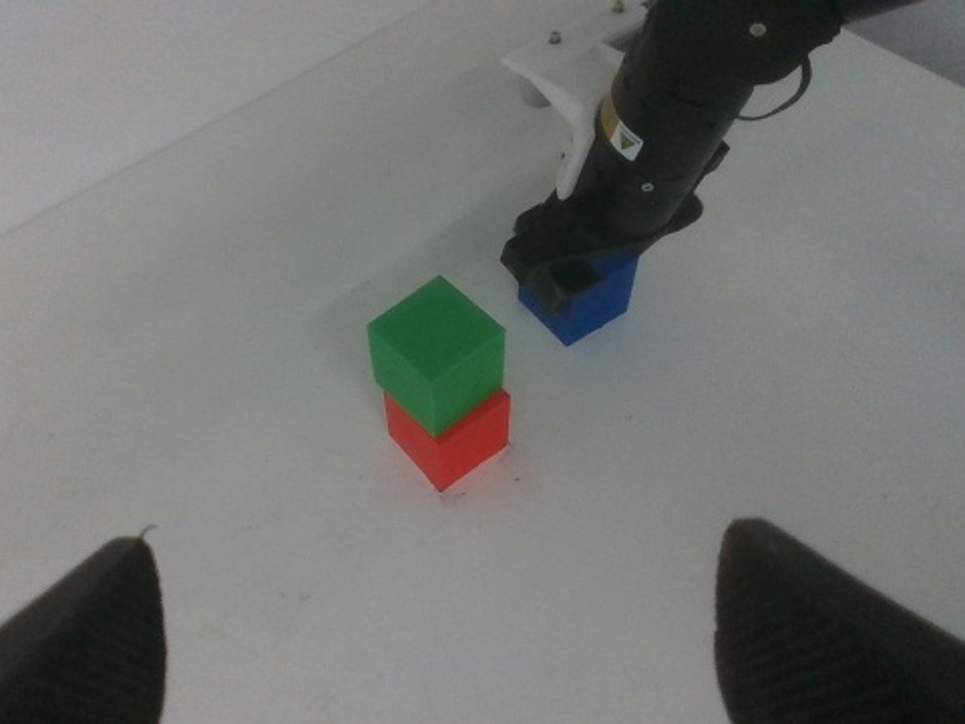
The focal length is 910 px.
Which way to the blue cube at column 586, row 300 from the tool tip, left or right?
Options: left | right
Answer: right
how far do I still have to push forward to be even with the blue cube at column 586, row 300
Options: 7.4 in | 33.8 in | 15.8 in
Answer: 15.8 in
